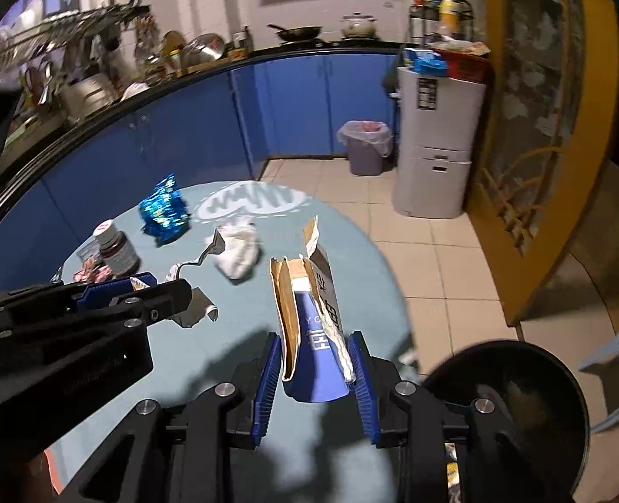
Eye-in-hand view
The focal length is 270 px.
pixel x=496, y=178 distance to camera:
35.1 in.
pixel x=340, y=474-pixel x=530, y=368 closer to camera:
Pixel x=340, y=474.
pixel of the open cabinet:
Open cabinet not found.
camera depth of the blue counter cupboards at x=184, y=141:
35.7 in.
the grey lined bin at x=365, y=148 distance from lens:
56.9 in.
